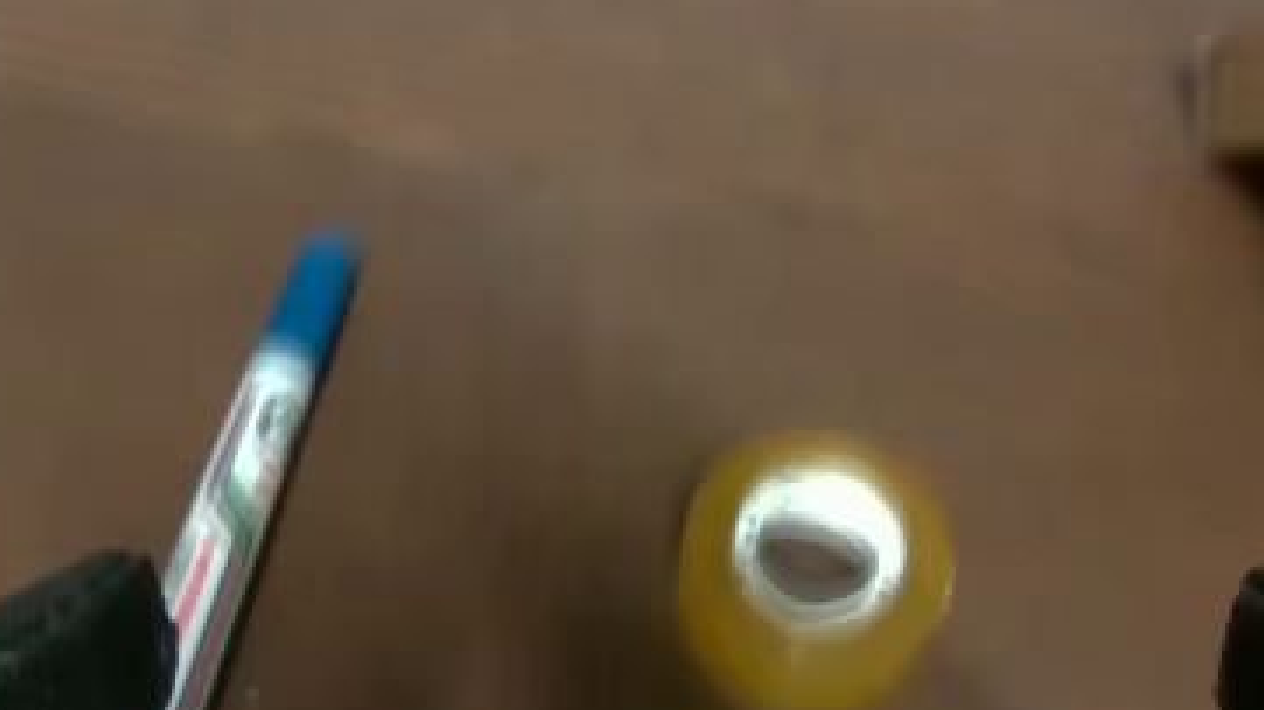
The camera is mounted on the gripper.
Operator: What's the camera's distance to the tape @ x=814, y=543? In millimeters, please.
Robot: About 255 mm from the camera.
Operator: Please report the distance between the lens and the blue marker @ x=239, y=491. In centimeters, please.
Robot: Maybe 22.8 cm.
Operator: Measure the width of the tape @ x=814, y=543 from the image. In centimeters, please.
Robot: Best guess: 5.3 cm.
